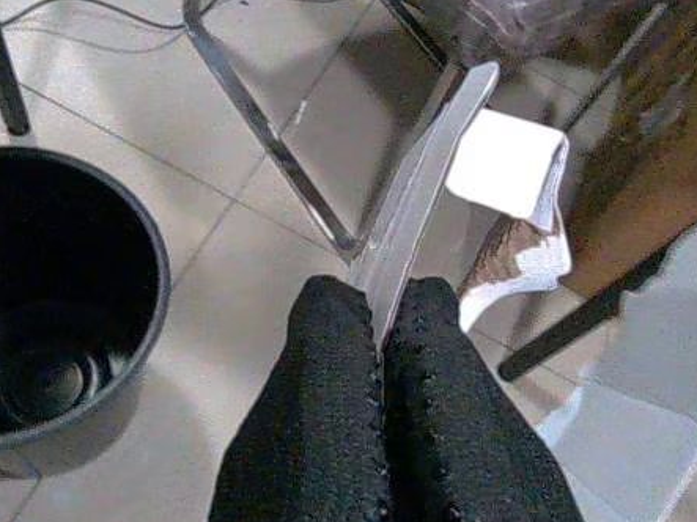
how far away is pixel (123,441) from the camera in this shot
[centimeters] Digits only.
65.8

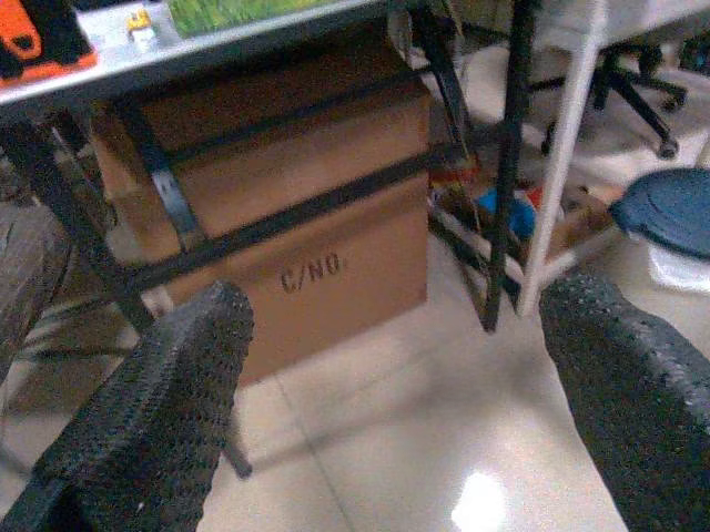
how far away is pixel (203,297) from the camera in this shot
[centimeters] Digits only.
8.6

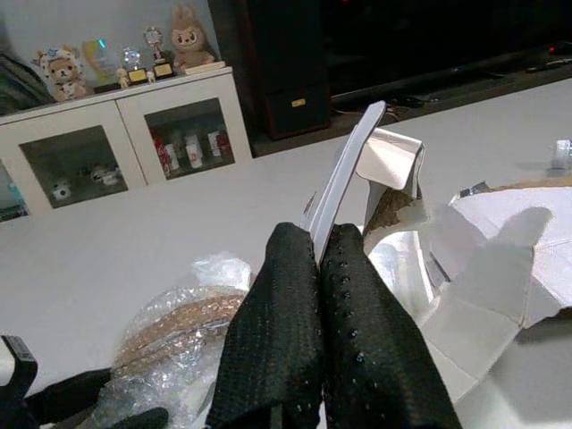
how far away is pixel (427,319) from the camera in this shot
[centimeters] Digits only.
25.2

